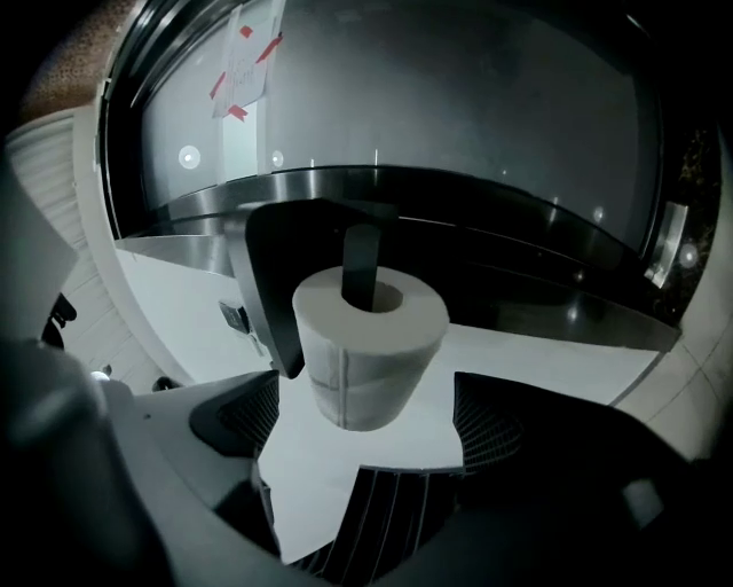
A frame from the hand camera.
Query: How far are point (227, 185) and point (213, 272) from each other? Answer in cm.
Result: 33.6 cm.
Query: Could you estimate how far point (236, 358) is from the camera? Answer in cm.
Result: 56.9 cm.
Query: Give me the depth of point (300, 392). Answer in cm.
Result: 51.2 cm.
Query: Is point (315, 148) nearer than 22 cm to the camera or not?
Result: Nope.
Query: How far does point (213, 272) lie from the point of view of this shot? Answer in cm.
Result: 26.4 cm.
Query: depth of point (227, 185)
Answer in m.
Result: 0.388 m.
